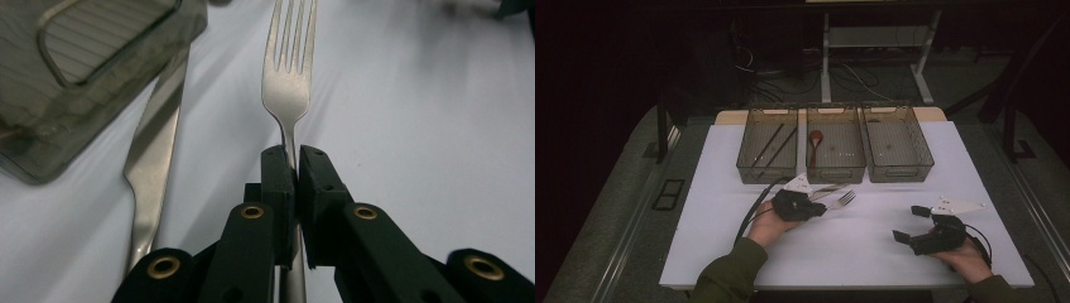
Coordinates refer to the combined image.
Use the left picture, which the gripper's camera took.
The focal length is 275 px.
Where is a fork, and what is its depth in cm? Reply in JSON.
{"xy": [288, 89], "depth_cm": 13.0}
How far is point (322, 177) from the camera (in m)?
0.083
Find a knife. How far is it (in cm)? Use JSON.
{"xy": [152, 171], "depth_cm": 13.3}
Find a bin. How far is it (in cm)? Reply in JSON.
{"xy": [76, 81], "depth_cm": 11.4}
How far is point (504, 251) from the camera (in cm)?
14.0
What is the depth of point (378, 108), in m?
0.182
